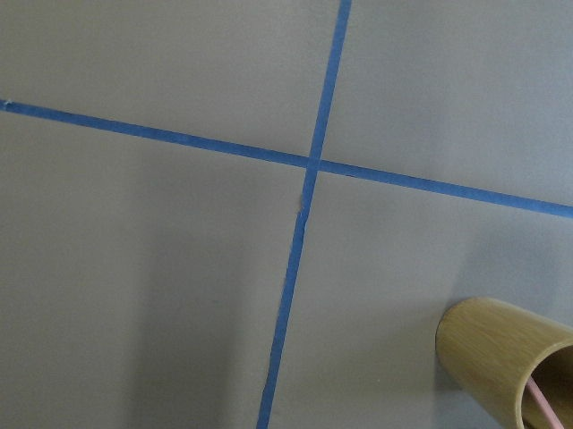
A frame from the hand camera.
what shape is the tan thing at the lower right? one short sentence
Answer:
It's a hollow cylinder, like a cup or tube.
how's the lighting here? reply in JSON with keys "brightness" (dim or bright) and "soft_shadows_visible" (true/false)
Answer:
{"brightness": "dim", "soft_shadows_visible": true}
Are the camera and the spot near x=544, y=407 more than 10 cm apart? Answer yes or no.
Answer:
Yes
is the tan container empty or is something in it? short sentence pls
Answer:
It's not empty, there's a pink strip or stick inside.
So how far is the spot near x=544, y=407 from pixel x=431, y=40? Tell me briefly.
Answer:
Roughly 30.6 cm.
